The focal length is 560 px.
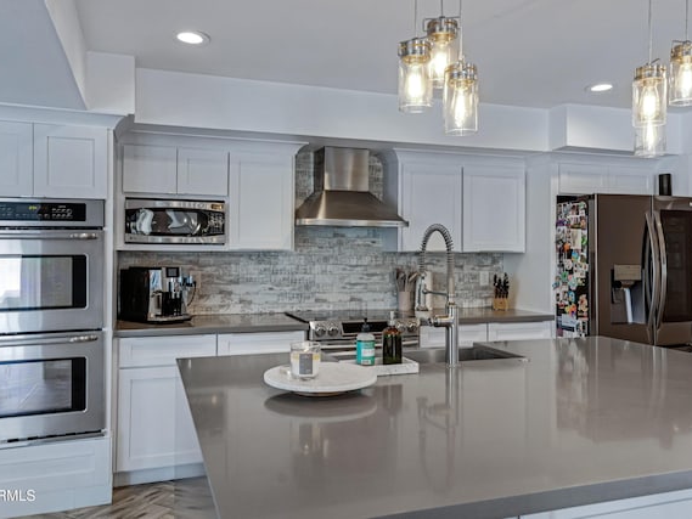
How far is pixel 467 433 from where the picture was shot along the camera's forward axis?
134cm

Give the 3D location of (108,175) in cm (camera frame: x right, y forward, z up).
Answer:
(-130, 304, 46)

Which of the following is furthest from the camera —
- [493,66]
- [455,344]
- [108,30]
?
[493,66]

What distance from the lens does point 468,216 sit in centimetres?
430

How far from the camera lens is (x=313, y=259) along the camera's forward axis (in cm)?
422

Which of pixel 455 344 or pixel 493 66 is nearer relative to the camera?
pixel 455 344

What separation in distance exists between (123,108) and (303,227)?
1599 millimetres

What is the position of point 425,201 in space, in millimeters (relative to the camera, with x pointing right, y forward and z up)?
(591, 4181, 437)

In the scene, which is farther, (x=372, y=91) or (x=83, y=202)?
(x=372, y=91)

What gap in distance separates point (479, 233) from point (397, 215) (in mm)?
766

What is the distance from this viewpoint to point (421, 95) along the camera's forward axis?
5.87 feet

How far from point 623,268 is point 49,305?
368cm

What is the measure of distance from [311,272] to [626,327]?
7.47ft

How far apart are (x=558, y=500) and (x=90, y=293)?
2676 mm

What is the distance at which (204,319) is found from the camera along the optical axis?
3704 mm

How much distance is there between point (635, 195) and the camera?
4187mm

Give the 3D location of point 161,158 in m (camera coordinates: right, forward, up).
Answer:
(-1.18, 3.54, 0.64)

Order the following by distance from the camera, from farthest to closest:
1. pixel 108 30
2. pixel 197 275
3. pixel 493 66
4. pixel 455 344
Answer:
pixel 197 275 → pixel 493 66 → pixel 108 30 → pixel 455 344

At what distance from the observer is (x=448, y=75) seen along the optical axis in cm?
178

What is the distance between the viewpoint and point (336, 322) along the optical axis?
358cm

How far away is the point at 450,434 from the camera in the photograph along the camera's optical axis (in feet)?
4.36

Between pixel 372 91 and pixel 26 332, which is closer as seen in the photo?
pixel 26 332

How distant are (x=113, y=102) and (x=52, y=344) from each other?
132 cm
